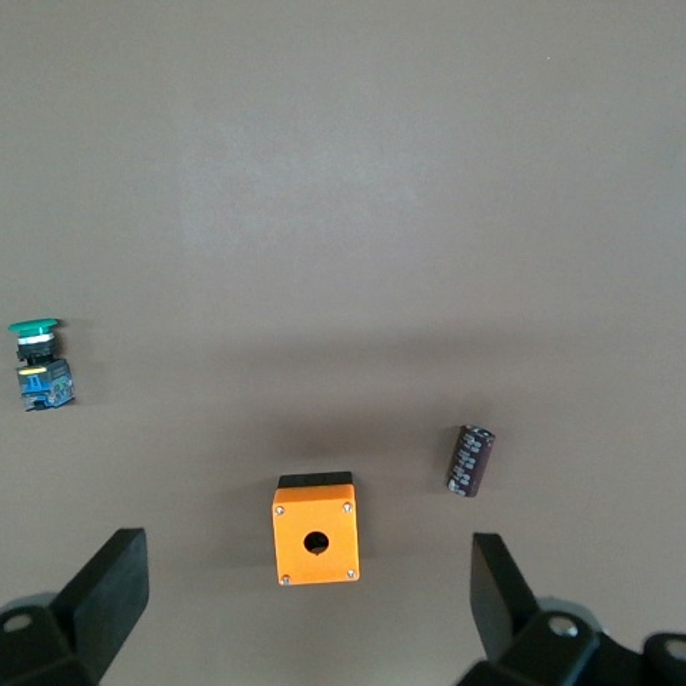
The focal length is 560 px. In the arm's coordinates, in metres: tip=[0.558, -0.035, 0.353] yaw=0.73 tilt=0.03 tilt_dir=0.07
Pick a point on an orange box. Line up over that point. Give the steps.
Orange box: at (313, 510)
Going straight down, the gripper lands at: (327, 358)
Offset right in the image ~ -0.014 m
Offset up in the image ~ -0.125 m
Image right, in the arm's axes = (cos(yaw), sin(yaw)) = (cos(0.73), sin(0.73)) = (0.745, 0.667)
Image up, in the arm's axes = (-sin(yaw), cos(yaw)) = (-0.667, 0.745)
Move = offset right * image right + offset up * image up = -0.014 * (0.745, 0.667) + (-0.125) * (-0.667, 0.745) = (0.073, -0.102) m
New position = tip + move = (0.558, -0.035) + (0.073, -0.102) = (0.631, -0.137) m
Distance to move = sqrt(0.073**2 + (-0.102)**2) = 0.125 m
Lined up before moving (within 0.02 m)? 0.125 >= 0.02, so no
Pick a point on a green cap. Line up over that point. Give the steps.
Green cap: at (35, 327)
Going straight down, the gripper lands at: (327, 358)
Offset right in the image ~ -0.256 m
Offset up in the image ~ 0.035 m
Image right, in the arm's axes = (cos(yaw), sin(yaw)) = (cos(0.73), sin(0.73)) = (0.745, 0.667)
Image up, in the arm's axes = (-sin(yaw), cos(yaw)) = (-0.667, 0.745)
Move = offset right * image right + offset up * image up = -0.256 * (0.745, 0.667) + 0.035 * (-0.667, 0.745) = (-0.214, -0.145) m
New position = tip + move = (0.558, -0.035) + (-0.214, -0.145) = (0.344, -0.180) m
Distance to move = sqrt((-0.214)**2 + (-0.145)**2) = 0.258 m
Lined up before moving (within 0.02 m)? 0.258 >= 0.02, so no
